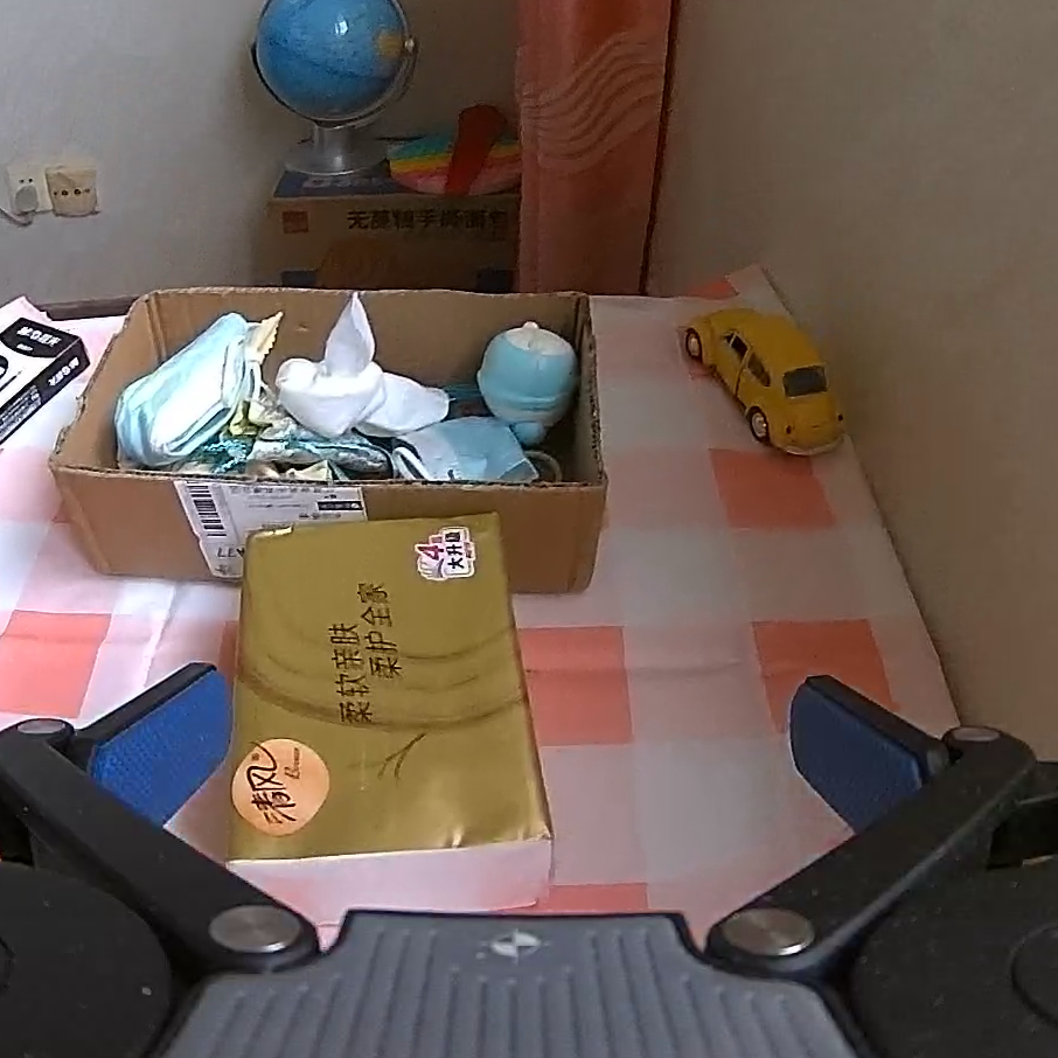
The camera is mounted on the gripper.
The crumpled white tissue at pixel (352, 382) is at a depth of 353 millimeters.
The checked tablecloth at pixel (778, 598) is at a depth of 367 millimeters.
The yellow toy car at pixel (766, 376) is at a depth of 434 millimeters.
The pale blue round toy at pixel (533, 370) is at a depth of 391 millimeters.
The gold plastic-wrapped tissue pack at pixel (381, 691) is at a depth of 260 millimeters.
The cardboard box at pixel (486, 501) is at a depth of 322 millimeters.
